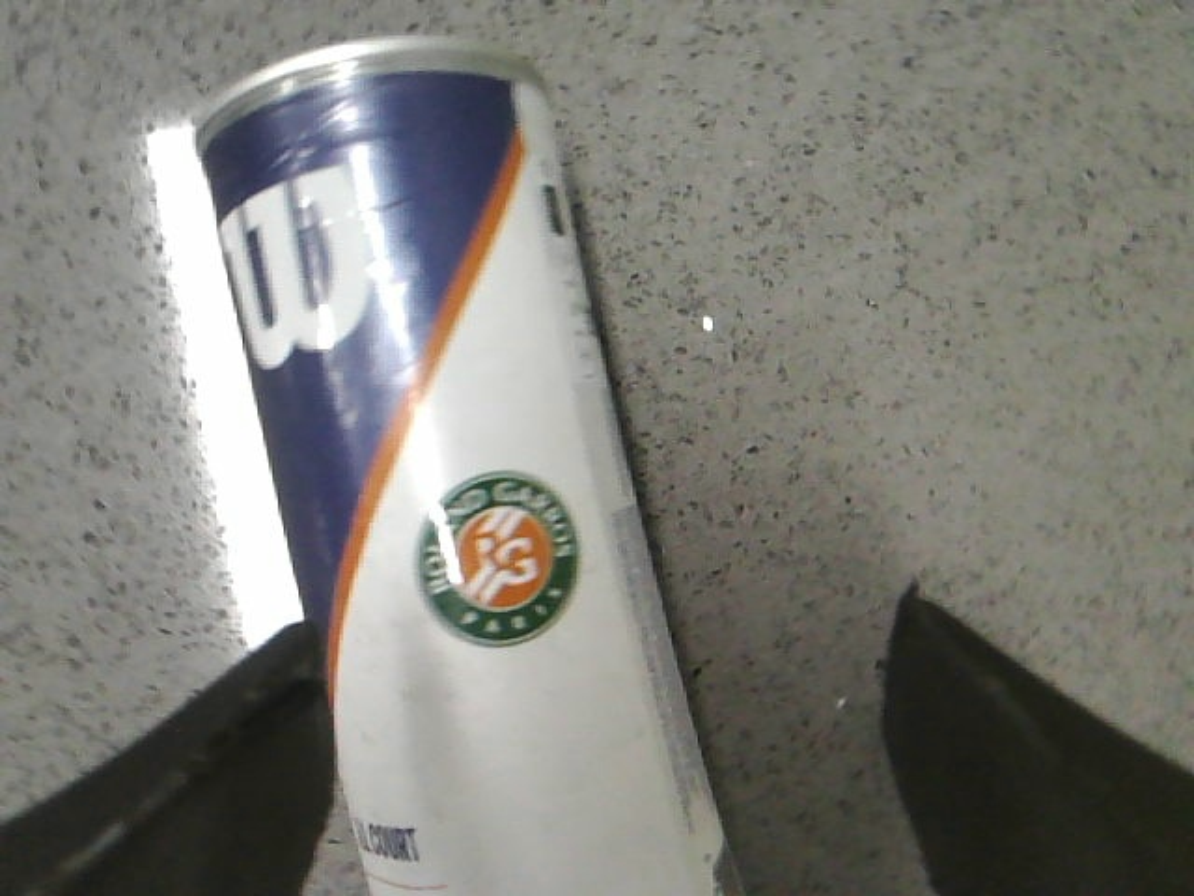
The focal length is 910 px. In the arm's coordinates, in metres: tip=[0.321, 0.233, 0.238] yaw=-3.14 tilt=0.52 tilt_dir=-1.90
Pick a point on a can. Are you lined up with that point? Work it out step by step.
Can: pixel (515, 738)
Where the gripper would land: (565, 647)
Offset right in the picture ≈ -0.009 m
Offset up in the picture ≈ -0.014 m
Picture right, in the arm's axes = (cos(yaw), sin(yaw)) = (cos(-3.14), sin(-3.14)) = (-1.000, -0.002)
Picture up, in the arm's axes = (-sin(yaw), cos(yaw)) = (0.002, -1.000)
Move = offset right · picture right + offset up · picture up = -0.009 · (-1.000, -0.002) + (-0.014) · (0.002, -1.000) = (0.009, 0.014) m
Target = tip + move = (0.321, 0.233) + (0.009, 0.014) = (0.330, 0.247) m
Length of the move = √(0.009² + 0.014²) = 0.017 m
Lined up (within 0.02 m)? 0.017 < 0.02, so yes
